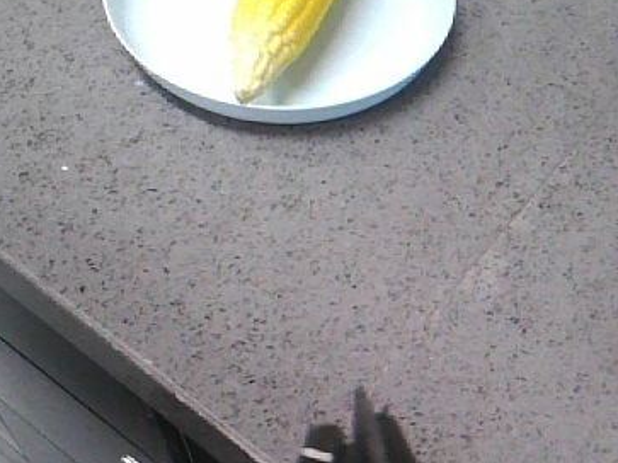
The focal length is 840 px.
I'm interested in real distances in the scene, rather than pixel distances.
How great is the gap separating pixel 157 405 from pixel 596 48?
0.301 meters

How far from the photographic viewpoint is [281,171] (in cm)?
39.9

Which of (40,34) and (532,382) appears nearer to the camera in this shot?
(532,382)

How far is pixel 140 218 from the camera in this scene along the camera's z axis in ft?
1.244

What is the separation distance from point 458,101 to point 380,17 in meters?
0.071

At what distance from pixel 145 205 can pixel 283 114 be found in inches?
3.04

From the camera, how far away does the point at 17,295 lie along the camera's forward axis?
0.391 m

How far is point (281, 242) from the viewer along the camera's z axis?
37.4cm

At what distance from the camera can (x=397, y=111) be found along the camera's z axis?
0.425 meters

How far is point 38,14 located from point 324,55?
15.4 centimetres

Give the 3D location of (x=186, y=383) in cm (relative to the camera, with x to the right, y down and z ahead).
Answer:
(-4.8, 6.0, 33.1)

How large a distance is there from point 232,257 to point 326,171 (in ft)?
0.217

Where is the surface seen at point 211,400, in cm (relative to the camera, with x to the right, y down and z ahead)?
(-3.8, 6.6, 32.7)

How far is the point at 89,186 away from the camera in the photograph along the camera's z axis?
389 mm

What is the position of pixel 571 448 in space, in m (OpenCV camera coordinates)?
(0.102, 0.084, 0.320)

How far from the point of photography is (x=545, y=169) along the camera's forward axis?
1.330ft

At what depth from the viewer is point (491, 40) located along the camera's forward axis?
46.0 centimetres

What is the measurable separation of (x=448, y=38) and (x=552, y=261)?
0.494 feet

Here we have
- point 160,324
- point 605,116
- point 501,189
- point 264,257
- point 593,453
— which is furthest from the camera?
point 605,116

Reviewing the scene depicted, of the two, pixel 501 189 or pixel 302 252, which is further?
pixel 501 189

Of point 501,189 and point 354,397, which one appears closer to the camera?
point 354,397

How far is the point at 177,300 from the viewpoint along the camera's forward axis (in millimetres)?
354

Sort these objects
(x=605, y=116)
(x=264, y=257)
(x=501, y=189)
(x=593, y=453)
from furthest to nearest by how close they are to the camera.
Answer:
1. (x=605, y=116)
2. (x=501, y=189)
3. (x=264, y=257)
4. (x=593, y=453)
